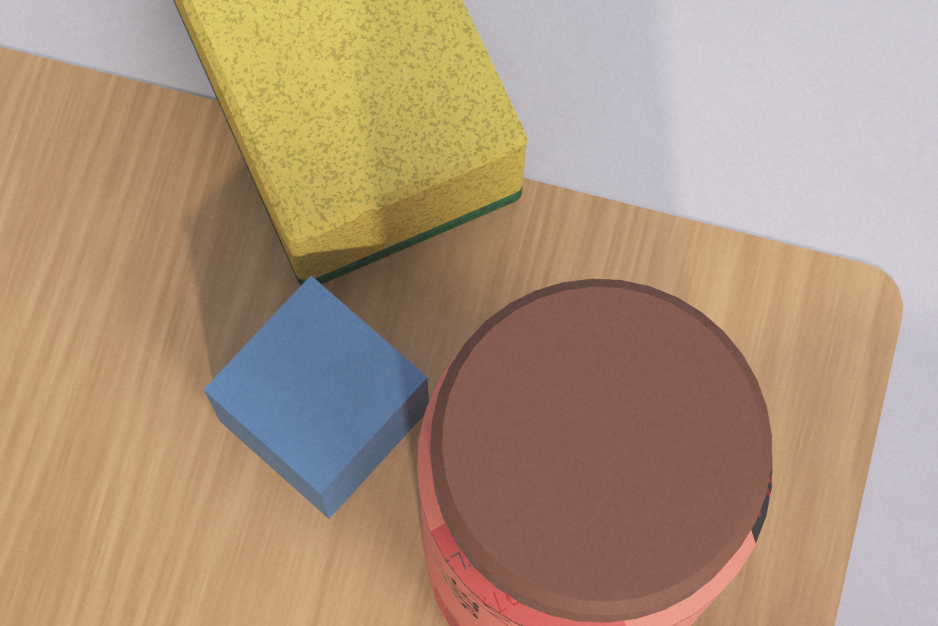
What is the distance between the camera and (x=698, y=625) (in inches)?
19.43

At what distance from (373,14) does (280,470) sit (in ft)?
0.331

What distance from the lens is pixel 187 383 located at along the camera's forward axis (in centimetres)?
50.6

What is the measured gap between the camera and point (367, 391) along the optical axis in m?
0.472

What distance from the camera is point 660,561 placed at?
0.374m

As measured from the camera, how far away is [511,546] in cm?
37.4

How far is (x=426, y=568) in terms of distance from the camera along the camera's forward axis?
485 millimetres

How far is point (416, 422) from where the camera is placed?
0.503 metres

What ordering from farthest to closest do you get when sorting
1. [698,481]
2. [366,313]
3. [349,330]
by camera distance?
[366,313], [349,330], [698,481]

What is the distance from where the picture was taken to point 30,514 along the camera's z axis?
19.63 inches

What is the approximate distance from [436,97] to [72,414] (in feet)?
0.360

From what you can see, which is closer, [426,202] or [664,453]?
[664,453]

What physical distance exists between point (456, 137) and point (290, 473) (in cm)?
8.0

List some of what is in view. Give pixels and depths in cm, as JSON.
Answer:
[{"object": "jar", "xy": [592, 462], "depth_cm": 37.8}]

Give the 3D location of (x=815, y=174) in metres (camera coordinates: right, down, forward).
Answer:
(0.080, -0.032, 0.520)

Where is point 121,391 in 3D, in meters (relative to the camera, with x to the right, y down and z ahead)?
(-0.078, 0.018, 0.506)

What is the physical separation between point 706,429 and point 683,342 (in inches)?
0.61

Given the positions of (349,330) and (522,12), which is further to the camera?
(522,12)
